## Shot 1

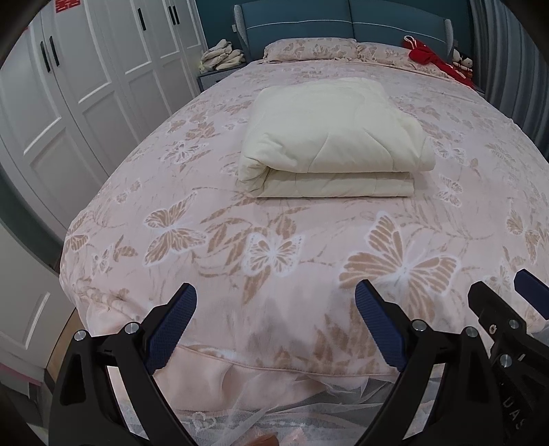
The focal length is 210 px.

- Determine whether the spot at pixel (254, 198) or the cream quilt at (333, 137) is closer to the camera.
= cream quilt at (333, 137)
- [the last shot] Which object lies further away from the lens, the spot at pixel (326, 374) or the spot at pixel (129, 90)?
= spot at pixel (129, 90)
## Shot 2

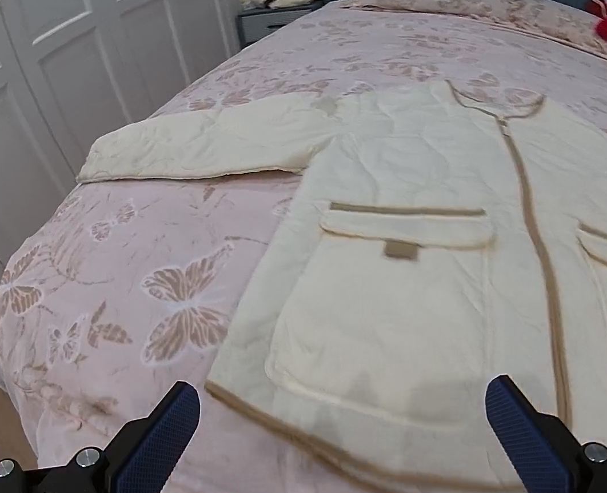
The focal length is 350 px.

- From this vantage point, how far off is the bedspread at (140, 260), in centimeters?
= 36.3
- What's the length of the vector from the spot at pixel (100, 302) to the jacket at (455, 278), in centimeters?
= 34.6
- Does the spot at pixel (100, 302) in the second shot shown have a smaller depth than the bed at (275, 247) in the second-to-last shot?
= No.
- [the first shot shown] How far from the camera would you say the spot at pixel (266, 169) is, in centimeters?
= 26.1
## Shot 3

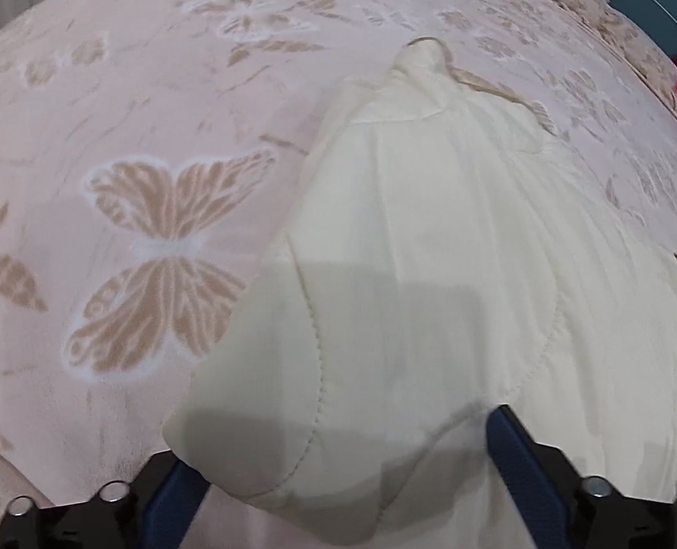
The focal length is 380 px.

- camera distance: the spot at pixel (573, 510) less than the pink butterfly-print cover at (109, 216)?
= Yes.
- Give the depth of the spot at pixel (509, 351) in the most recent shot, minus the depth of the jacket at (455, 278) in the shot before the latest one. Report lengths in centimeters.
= -13.6
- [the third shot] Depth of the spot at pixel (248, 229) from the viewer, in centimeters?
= 17.3
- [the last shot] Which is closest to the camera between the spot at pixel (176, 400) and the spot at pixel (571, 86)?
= spot at pixel (176, 400)
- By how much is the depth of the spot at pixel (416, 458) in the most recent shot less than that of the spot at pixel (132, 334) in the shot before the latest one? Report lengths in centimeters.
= 19.0
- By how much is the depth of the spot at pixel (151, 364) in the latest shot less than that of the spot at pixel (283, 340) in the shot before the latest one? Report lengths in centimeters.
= 11.7
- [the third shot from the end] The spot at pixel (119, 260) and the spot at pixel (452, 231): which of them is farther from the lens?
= spot at pixel (119, 260)
